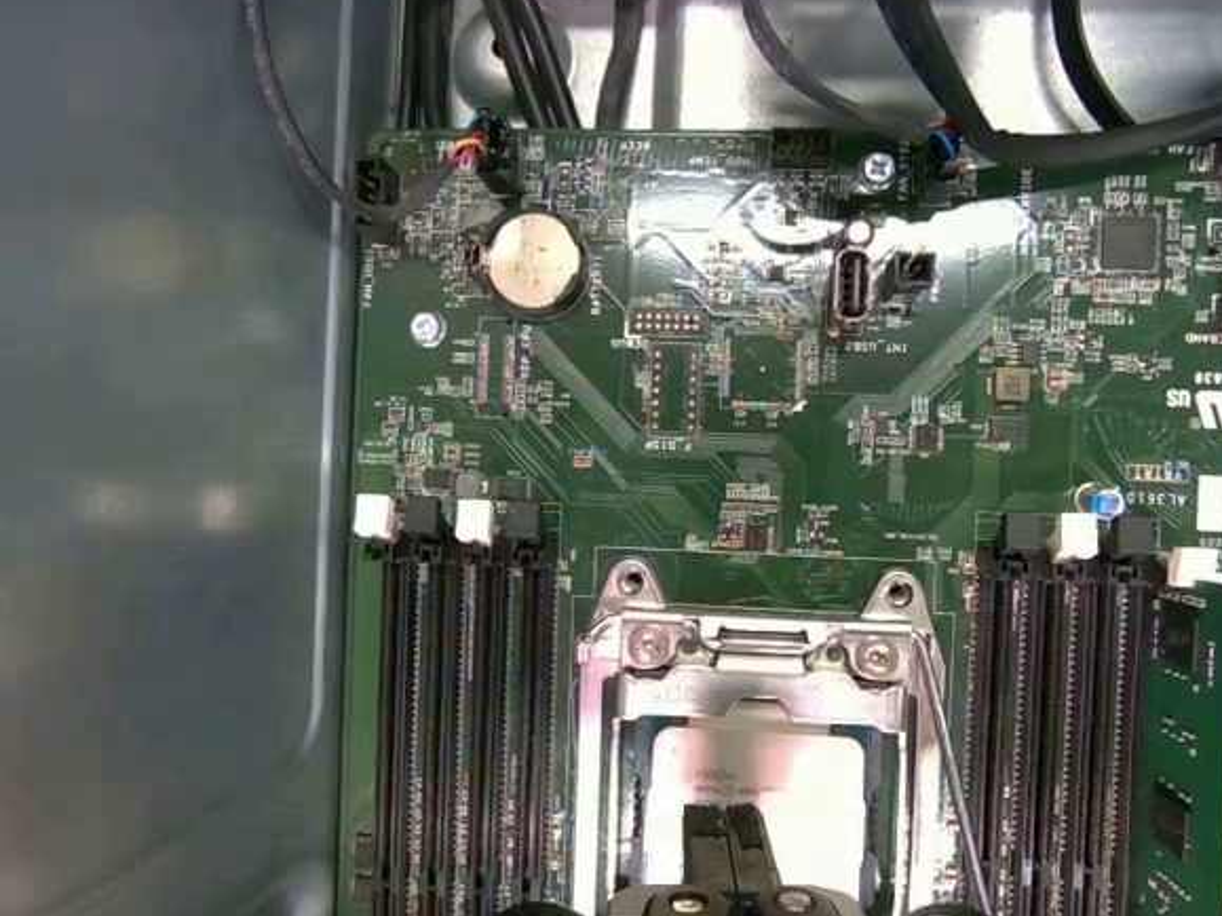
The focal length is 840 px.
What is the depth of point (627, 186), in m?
0.18
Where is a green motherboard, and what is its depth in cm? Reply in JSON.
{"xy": [729, 383], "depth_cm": 17.6}
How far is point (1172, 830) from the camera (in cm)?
15.3
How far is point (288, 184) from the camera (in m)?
0.16
